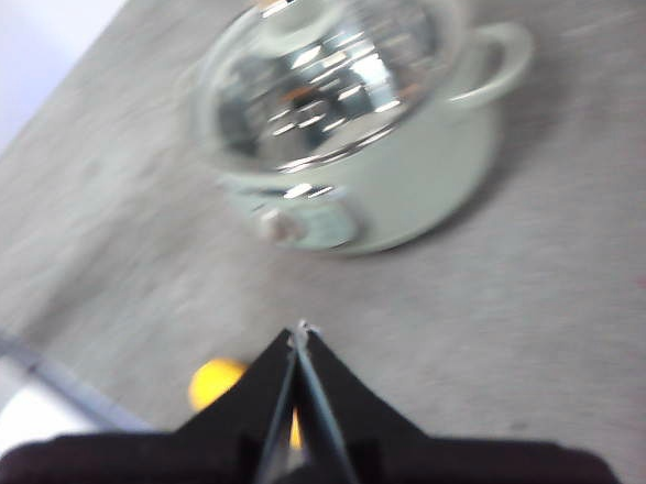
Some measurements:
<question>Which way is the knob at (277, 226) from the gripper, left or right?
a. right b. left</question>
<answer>b</answer>
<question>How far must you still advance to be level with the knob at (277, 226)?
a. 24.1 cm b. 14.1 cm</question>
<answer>a</answer>
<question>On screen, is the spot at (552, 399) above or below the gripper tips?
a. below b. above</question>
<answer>a</answer>
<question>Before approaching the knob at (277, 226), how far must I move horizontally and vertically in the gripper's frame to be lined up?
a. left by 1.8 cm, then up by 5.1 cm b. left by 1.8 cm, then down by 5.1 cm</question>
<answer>b</answer>
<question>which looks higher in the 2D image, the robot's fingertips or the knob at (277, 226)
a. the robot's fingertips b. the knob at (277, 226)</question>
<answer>b</answer>
